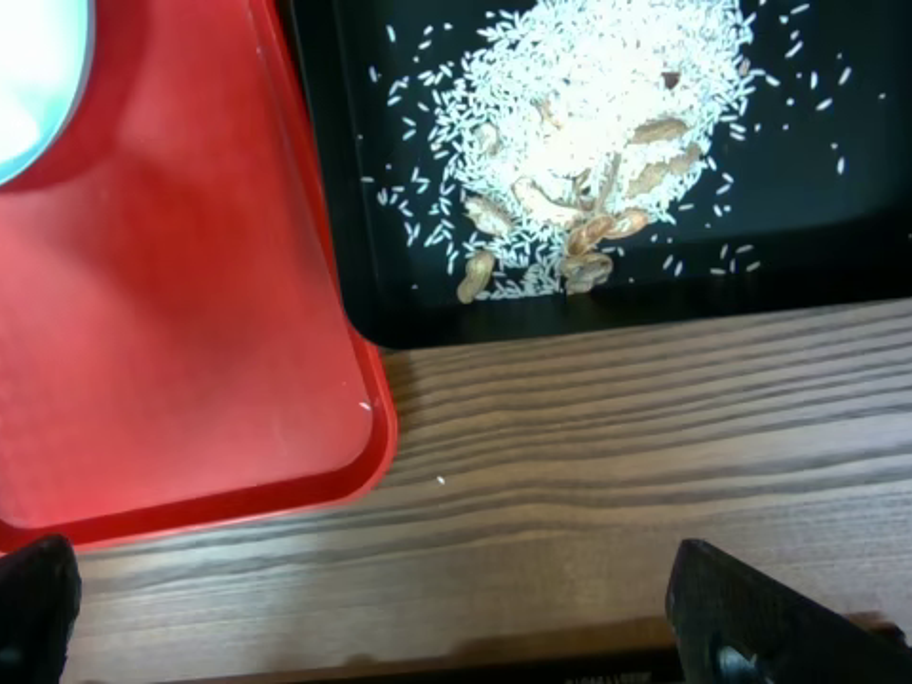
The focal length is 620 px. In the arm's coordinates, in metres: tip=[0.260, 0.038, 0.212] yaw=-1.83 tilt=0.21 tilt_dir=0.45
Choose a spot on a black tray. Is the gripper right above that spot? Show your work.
Black tray: at (861, 236)
Spot straight below the gripper: (436, 296)
Offset right in the picture ~ 0.183 m
Offset up in the picture ~ 0.034 m
Picture right, in the arm's axes = (cos(yaw), sin(yaw)) = (cos(-1.83), sin(-1.83)) = (-0.256, -0.967)
Picture up, in the arm's axes = (-sin(yaw), cos(yaw)) = (0.967, -0.256)
Move = offset right * picture right + offset up * picture up = 0.183 * (-0.256, -0.967) + 0.034 * (0.967, -0.256) = (-0.014, -0.186) m
Goal = tip + move = (0.260, 0.038) + (-0.014, -0.186) = (0.246, -0.148) m
Distance to move = sqrt((-0.014)**2 + (-0.186)**2) = 0.187 m
Lined up (within 0.02 m)? 0.187 >= 0.02, so no
